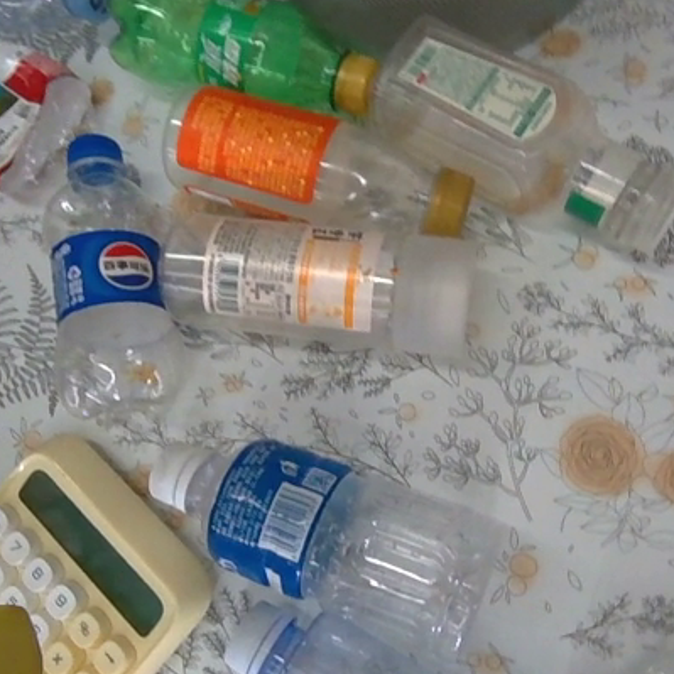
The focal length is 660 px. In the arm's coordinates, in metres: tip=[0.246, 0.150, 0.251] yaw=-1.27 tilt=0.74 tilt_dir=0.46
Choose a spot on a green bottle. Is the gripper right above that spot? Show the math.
Green bottle: pixel (220, 36)
Spot straight below the gripper: (431, 595)
Gap right in the picture ≈ -0.094 m
Gap up in the picture ≈ 0.281 m
Picture right, in the arm's axes = (cos(yaw), sin(yaw)) = (cos(-1.27), sin(-1.27)) = (0.296, -0.955)
Picture up, in the arm's axes = (-sin(yaw), cos(yaw)) = (0.955, 0.296)
Move = gap right · picture right + gap up · picture up = -0.094 · (0.296, -0.955) + 0.281 · (0.955, 0.296) = (0.241, 0.173) m
Target = tip + move = (0.246, 0.150) + (0.241, 0.173) = (0.487, 0.323) m
Length of the move = √(0.241² + 0.173²) = 0.297 m
Lined up (within 0.02 m)? 0.297 ≥ 0.02, so no
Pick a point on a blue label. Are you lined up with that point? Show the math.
Blue label: pixel (262, 509)
Spot straight below the gripper: (431, 595)
Gap right in the picture ≈ -0.066 m
Gap up in the picture ≈ 0.036 m
Picture right, in the arm's axes = (cos(yaw), sin(yaw)) = (cos(-1.27), sin(-1.27)) = (0.296, -0.955)
Picture up, in the arm's axes = (-sin(yaw), cos(yaw)) = (0.955, 0.296)
Move = gap right · picture right + gap up · picture up = -0.066 · (0.296, -0.955) + 0.036 · (0.955, 0.296) = (0.015, 0.074) m
Target = tip + move = (0.246, 0.150) + (0.015, 0.074) = (0.261, 0.224) m
Length of the move = √(0.015² + 0.074²) = 0.076 m
Lined up (within 0.02 m)? 0.076 ≥ 0.02, so no
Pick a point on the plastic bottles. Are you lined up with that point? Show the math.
Plastic bottles: pixel (304, 282)
Spot straight below the gripper: (431, 595)
Gap right in the picture ≈ -0.050 m
Gap up in the picture ≈ 0.140 m
Picture right, in the arm's axes = (cos(yaw), sin(yaw)) = (cos(-1.27), sin(-1.27)) = (0.296, -0.955)
Picture up, in the arm's axes = (-sin(yaw), cos(yaw)) = (0.955, 0.296)
Move = gap right · picture right + gap up · picture up = -0.050 · (0.296, -0.955) + 0.140 · (0.955, 0.296) = (0.119, 0.089) m
Target = tip + move = (0.246, 0.150) + (0.119, 0.089) = (0.365, 0.239) m
Length of the move = √(0.119² + 0.089²) = 0.149 m
Lined up (within 0.02 m)? 0.149 ≥ 0.02, so no
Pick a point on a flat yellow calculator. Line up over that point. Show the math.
Flat yellow calculator: pixel (68, 595)
Spot straight below the gripper: (431, 595)
Gap right in the picture ≈ -0.175 m
Gap up in the picture ≈ 0.002 m
Picture right, in the arm's axes = (cos(yaw), sin(yaw)) = (cos(-1.27), sin(-1.27)) = (0.296, -0.955)
Picture up, in the arm's axes = (-sin(yaw), cos(yaw)) = (0.955, 0.296)
Move = gap right · picture right + gap up · picture up = -0.175 · (0.296, -0.955) + 0.002 · (0.955, 0.296) = (-0.050, 0.168) m
Target = tip + move = (0.246, 0.150) + (-0.050, 0.168) = (0.196, 0.318) m
Length of the move = √((-0.050)² + 0.168²) = 0.175 m
Lined up already (within 0.02 m)? 0.175 ≥ 0.02, so no
